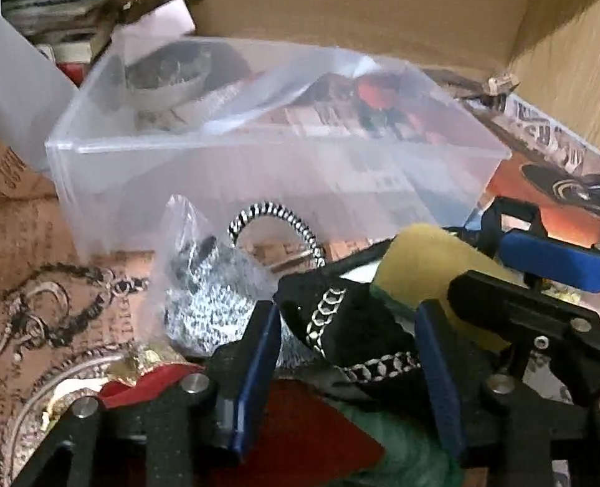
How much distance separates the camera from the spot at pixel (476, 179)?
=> ~0.220 m.
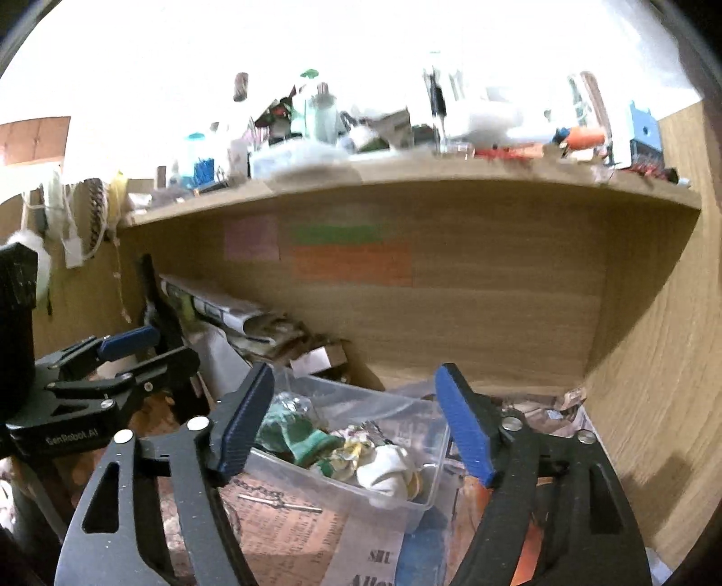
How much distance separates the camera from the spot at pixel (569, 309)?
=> ~0.332 m.
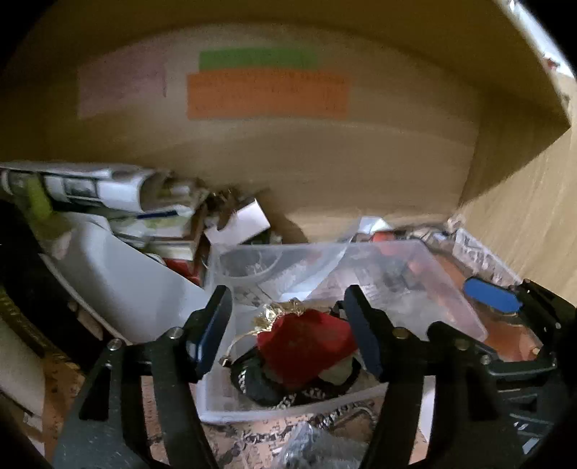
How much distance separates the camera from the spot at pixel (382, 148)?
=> ~0.301 m.
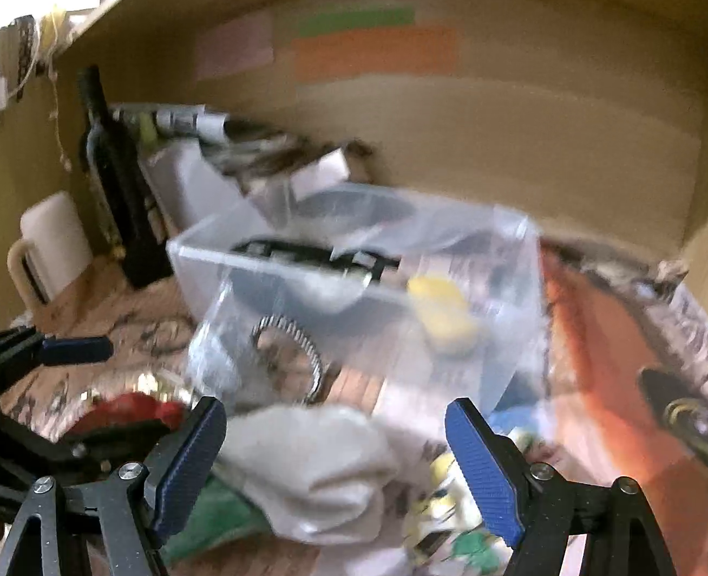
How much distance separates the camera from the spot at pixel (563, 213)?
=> ~0.340 m.
